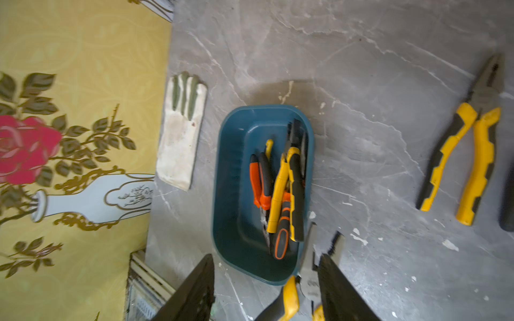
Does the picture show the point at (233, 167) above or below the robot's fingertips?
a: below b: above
b
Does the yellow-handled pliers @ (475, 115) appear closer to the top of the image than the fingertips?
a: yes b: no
a
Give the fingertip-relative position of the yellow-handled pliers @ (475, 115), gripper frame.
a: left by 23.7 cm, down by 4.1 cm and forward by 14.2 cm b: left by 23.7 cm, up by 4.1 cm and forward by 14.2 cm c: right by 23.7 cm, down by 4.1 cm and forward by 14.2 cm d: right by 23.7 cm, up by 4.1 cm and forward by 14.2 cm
d
